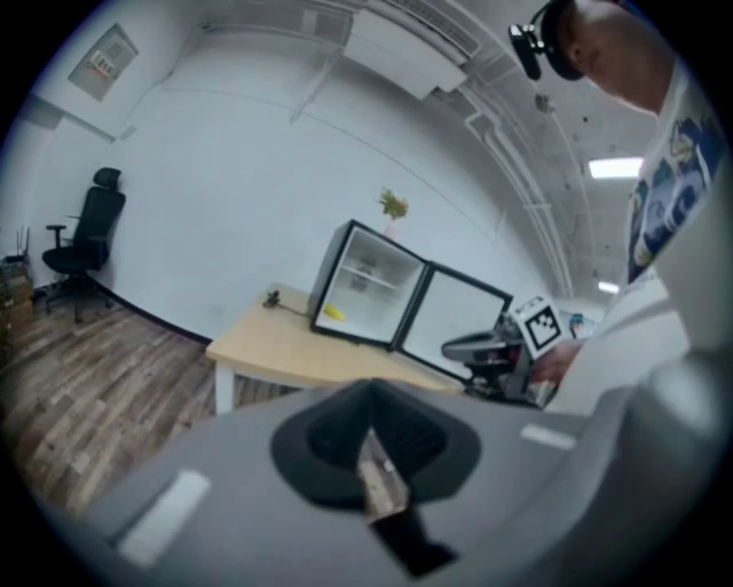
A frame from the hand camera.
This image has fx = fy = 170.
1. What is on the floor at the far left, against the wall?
It is a black office chair with a headrest.
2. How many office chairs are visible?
Just one
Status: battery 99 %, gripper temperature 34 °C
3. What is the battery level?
The battery level is 99 %.
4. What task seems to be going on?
Someone seems to be using hand-held grippers to handle items at an open mini fridge.
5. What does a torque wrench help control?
How tightly a bolt is turned
6. Tell me the distance between the camera and the spot at (466, 235). Answer in mm.
about 1785 millimetres
